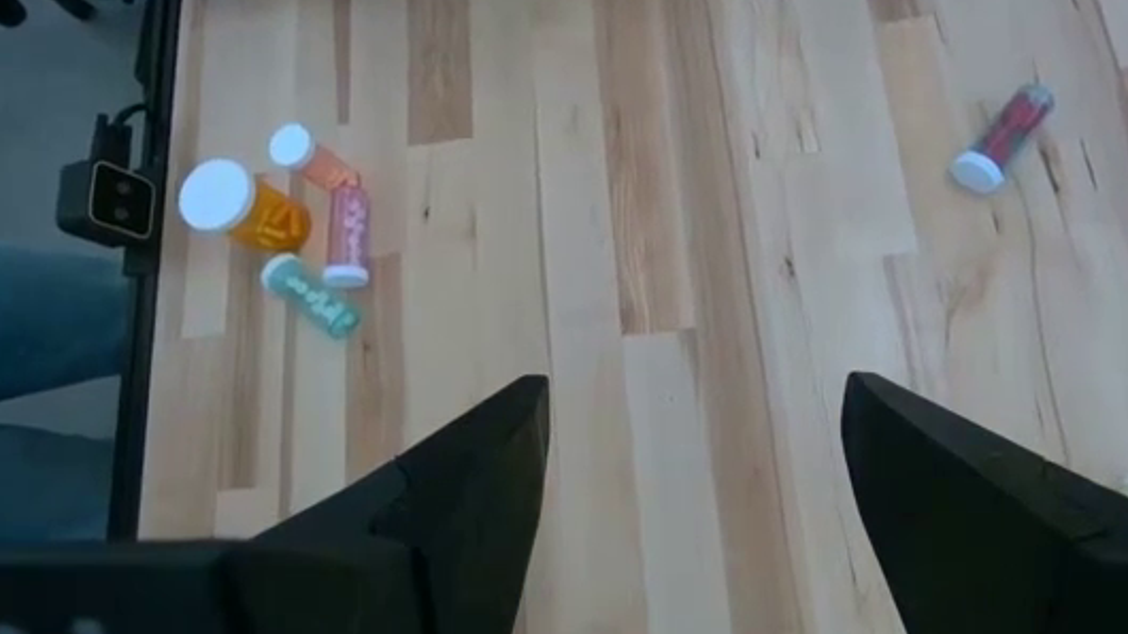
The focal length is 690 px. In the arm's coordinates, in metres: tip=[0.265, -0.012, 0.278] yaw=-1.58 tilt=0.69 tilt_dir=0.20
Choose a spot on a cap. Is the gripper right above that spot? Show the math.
Cap: pixel (216, 198)
Spot straight below the gripper: (739, 480)
Gap right in the picture ≈ -0.292 m
Gap up in the picture ≈ 0.153 m
Picture right, in the arm's axes = (cos(yaw), sin(yaw)) = (cos(-1.58), sin(-1.58)) = (-0.009, -1.000)
Picture up, in the arm's axes = (-sin(yaw), cos(yaw)) = (1.000, -0.009)
Move = gap right × picture right + gap up × picture up = -0.292 × (-0.009, -1.000) + 0.153 × (1.000, -0.009) = (0.156, 0.291) m
Goal = tip + move = (0.265, -0.012) + (0.156, 0.291) = (0.421, 0.279) m
Distance to move = √(0.156² + 0.291²) = 0.330 m
Lined up (within 0.02 m)? 0.330 ≥ 0.02, so no
